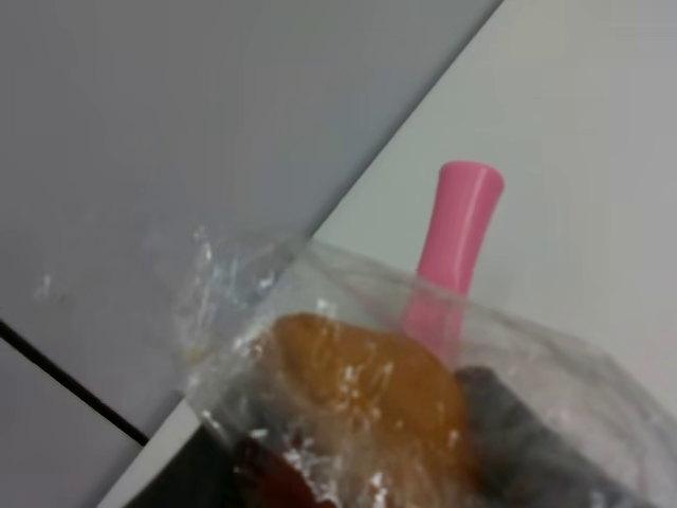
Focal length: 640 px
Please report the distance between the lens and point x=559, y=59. 308 millimetres
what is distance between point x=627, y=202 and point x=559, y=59 94 millimetres
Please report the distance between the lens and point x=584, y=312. 222 millimetres
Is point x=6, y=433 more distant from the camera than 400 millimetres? no
